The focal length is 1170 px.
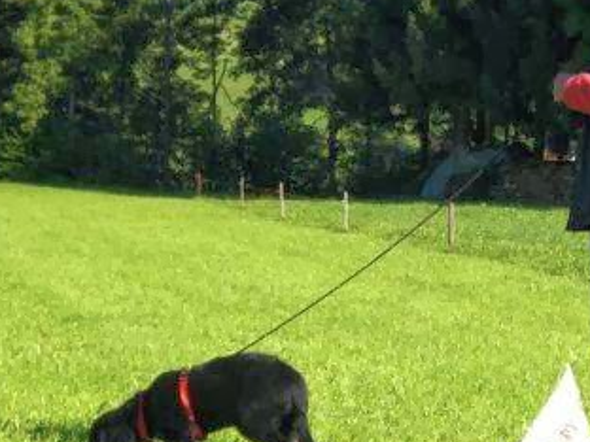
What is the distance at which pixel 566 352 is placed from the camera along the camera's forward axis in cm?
1013

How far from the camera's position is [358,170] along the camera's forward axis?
48984 millimetres

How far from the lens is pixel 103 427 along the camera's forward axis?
5721mm

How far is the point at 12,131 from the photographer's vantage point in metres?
52.2

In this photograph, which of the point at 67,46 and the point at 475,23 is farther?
the point at 67,46

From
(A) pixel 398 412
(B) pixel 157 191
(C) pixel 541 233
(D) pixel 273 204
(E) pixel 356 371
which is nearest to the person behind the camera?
(A) pixel 398 412

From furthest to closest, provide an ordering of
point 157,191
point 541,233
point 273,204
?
point 157,191 > point 273,204 > point 541,233

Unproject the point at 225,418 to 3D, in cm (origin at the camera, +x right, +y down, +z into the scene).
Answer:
(-33, 96, 567)

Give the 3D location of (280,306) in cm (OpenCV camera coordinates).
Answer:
(-16, 96, 1301)

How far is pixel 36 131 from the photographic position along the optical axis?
171ft

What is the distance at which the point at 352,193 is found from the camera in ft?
158

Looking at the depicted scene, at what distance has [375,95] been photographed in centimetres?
4482

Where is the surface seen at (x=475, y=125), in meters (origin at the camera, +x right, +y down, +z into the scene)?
(7.10, -3.75, 45.82)

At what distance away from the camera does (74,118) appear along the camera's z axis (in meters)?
53.2

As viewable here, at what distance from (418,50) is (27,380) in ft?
111

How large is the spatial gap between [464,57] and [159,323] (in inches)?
1228

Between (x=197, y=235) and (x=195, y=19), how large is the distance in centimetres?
3094

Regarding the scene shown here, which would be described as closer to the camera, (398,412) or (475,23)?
(398,412)

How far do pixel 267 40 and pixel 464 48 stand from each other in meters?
13.9

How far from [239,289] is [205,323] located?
310 centimetres

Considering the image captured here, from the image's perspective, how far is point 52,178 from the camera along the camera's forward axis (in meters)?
51.9

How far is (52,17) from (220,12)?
7.56 metres

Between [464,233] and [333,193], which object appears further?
[333,193]
